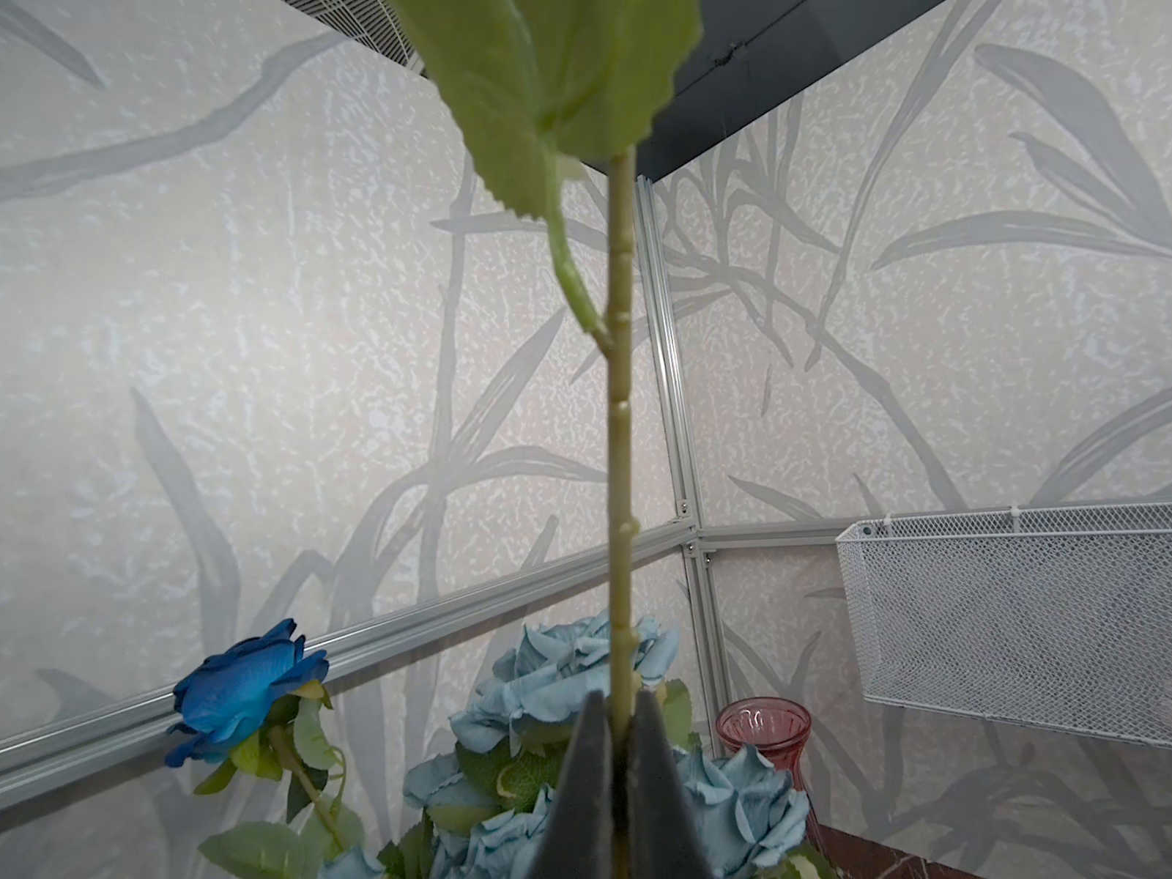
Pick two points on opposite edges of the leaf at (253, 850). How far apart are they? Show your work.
Physical size: about 5.5 cm
Edge pixels: (198, 850), (313, 850)
Size in the image = 313 - 198 = 115 px
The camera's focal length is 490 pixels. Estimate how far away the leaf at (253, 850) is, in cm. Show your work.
Distance = focal length * physical size / size in the image = 490 * 5.5 / 115 = 23.4 cm
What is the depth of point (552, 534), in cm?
62.6
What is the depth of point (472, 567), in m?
0.536
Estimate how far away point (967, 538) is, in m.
0.572
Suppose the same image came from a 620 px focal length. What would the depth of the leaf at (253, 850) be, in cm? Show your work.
Distance = focal length * physical size / size in the image = 620 * 5.5 / 115 = 29.7 cm
